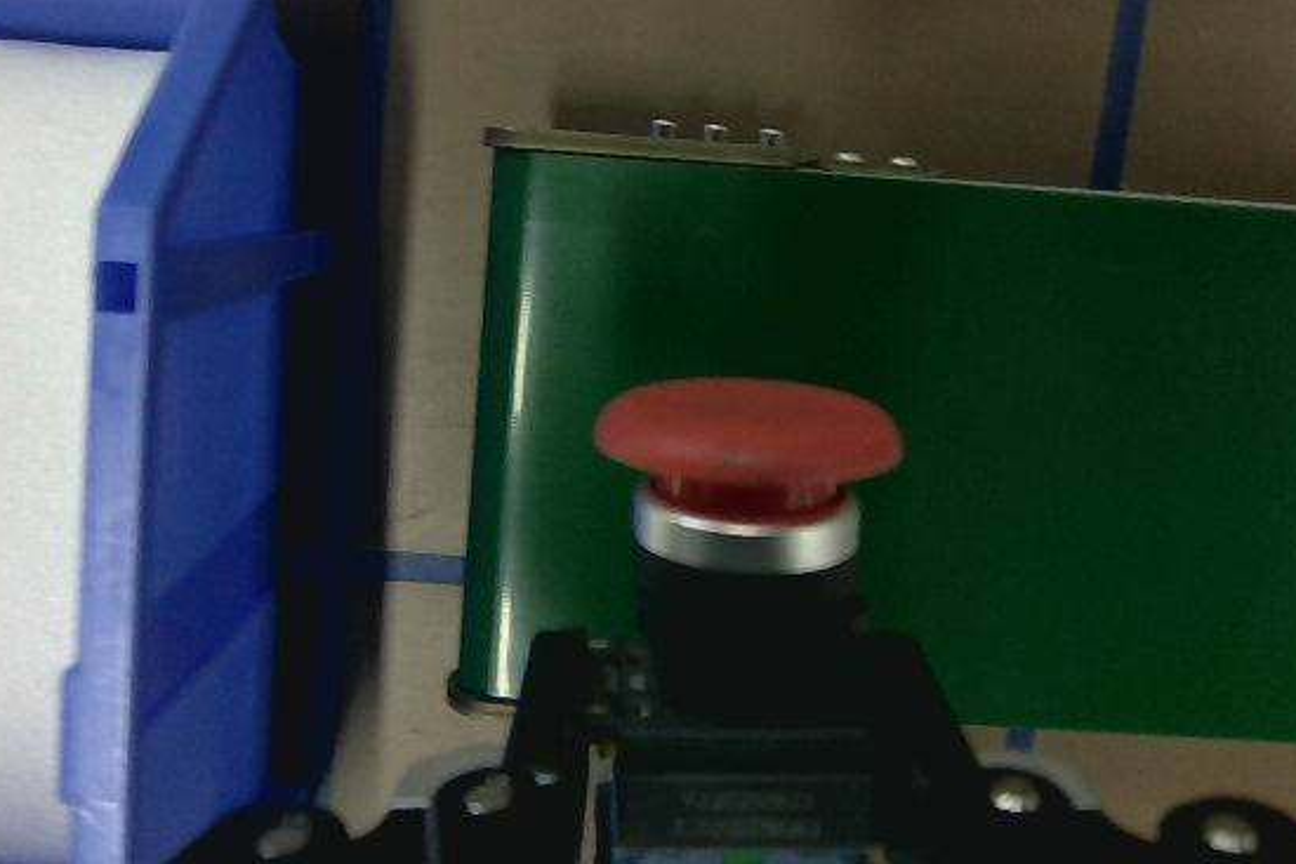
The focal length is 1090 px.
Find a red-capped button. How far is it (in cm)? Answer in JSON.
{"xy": [755, 450], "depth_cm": 14.0}
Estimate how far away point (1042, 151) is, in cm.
35.7
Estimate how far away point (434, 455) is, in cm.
36.3
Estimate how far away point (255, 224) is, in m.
0.300
